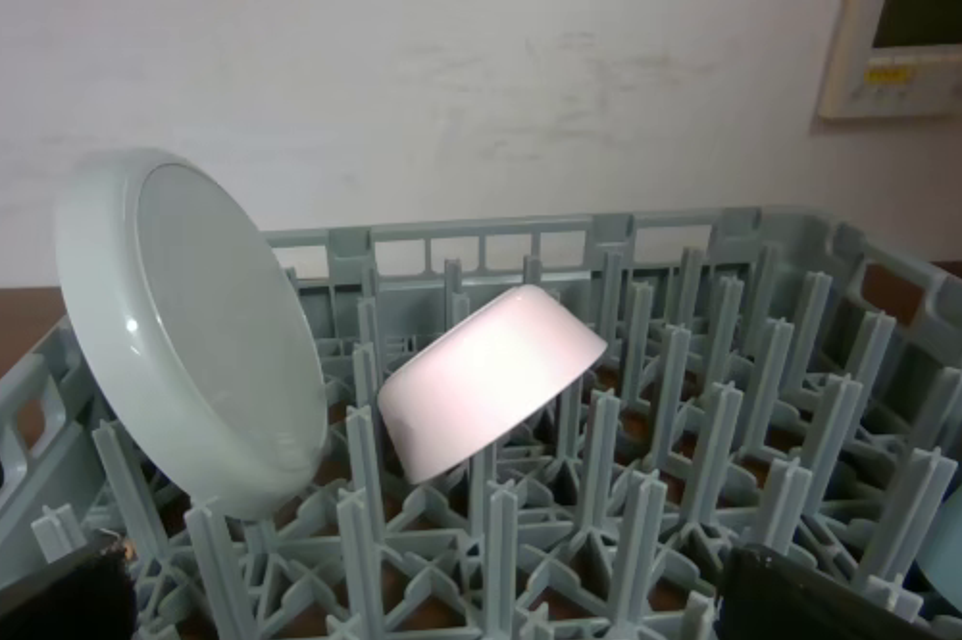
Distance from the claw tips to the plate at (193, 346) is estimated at 17.5 cm.
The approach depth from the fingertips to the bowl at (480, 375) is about 16.6 cm.
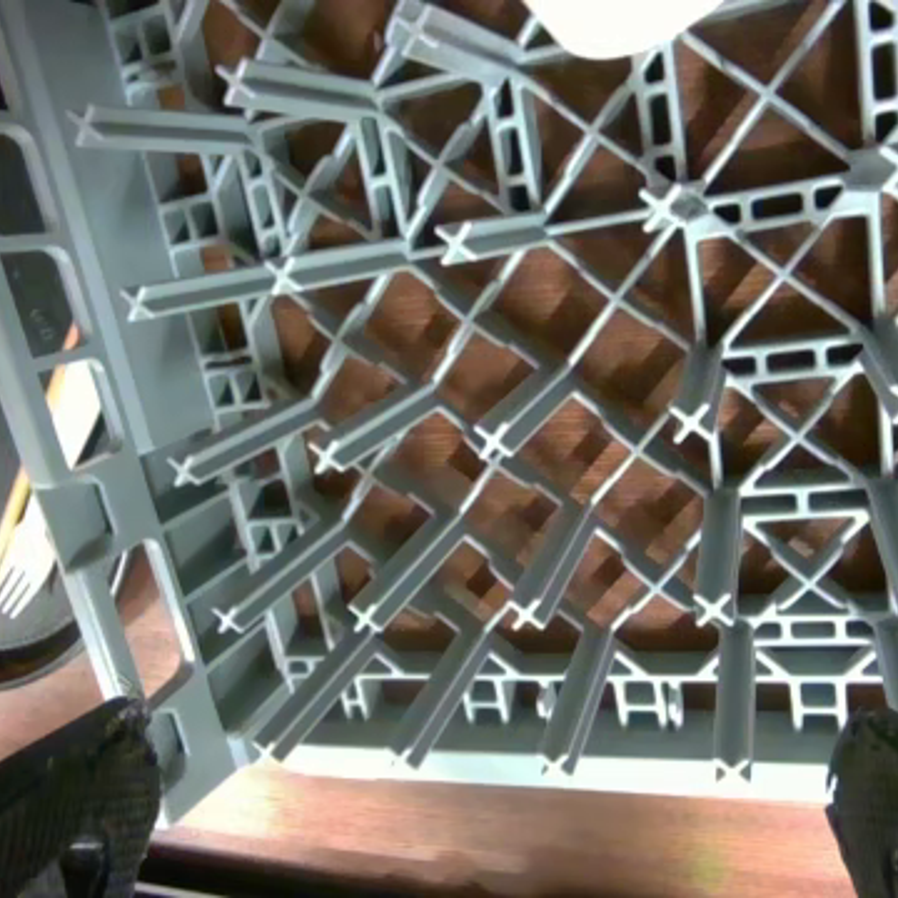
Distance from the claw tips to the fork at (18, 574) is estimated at 41.6 cm.
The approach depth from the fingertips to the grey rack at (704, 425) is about 14.4 cm.
